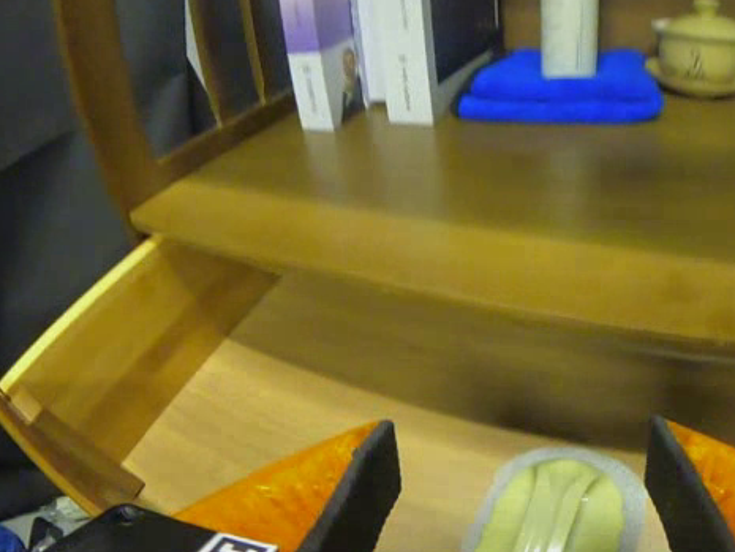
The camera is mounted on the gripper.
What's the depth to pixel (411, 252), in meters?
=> 0.22 meters or so.
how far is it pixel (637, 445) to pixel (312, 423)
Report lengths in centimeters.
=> The distance is about 18 centimeters.
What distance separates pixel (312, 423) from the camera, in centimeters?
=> Looks like 29 centimeters.
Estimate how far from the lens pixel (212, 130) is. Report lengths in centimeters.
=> Around 36 centimeters.
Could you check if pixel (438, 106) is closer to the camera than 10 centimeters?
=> no
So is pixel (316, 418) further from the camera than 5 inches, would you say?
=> yes
